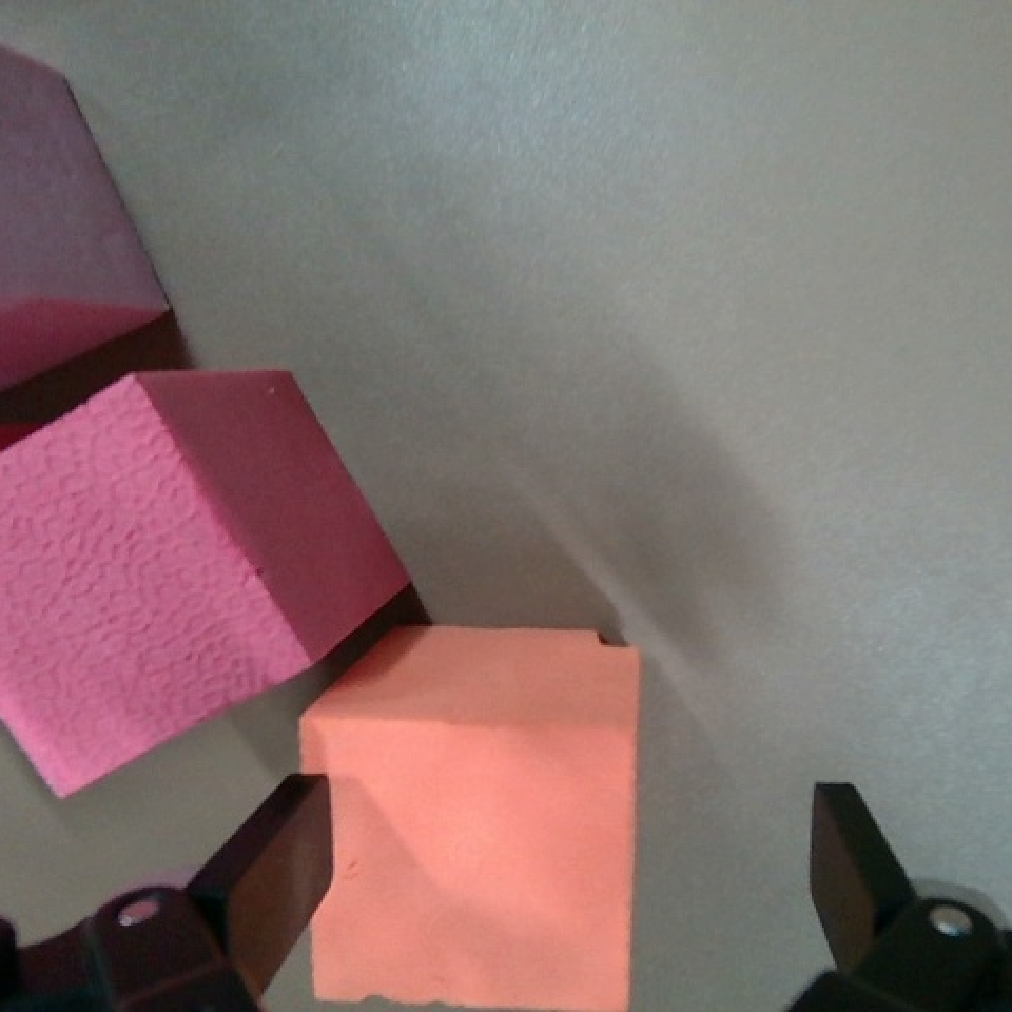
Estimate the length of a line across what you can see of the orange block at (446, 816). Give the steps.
Real size ~ 5.6 cm
Endpoints: (333, 814), (633, 821)
Size in the image = sqrt((633 - 333)**2 + (821 - 814)**2) = 300 px
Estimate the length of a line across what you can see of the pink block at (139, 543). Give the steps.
Real size ~ 5.9 cm
Endpoints: (64, 416), (233, 701)
Size in the image = sqrt((233 - 64)**2 + (701 - 416)**2) = 331 px
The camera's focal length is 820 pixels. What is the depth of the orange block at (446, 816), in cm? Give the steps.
Depth = focal length * real size / size in the image = 820 * 5.6 / 300 = 15.3 cm
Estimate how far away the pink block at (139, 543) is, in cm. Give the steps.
Depth = focal length * real size / size in the image = 820 * 5.9 / 331 = 14.6 cm
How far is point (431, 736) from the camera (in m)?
0.149
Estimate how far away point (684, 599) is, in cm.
20.2
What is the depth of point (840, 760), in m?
0.207
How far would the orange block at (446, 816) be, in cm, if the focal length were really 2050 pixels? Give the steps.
Depth = focal length * real size / size in the image = 2050 * 5.6 / 300 = 38.3 cm
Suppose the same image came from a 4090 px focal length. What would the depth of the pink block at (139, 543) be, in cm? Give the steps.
Depth = focal length * real size / size in the image = 4090 * 5.9 / 331 = 72.9 cm
